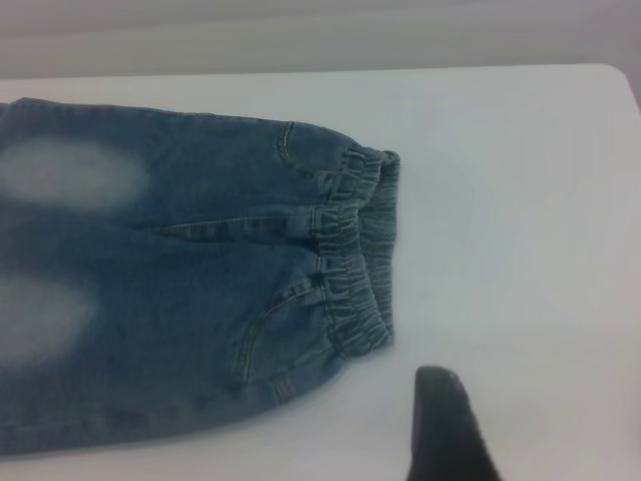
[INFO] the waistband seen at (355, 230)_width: 6.1 centimeters
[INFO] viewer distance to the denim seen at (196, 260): 52.3 centimeters
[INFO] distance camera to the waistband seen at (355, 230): 52.3 centimeters
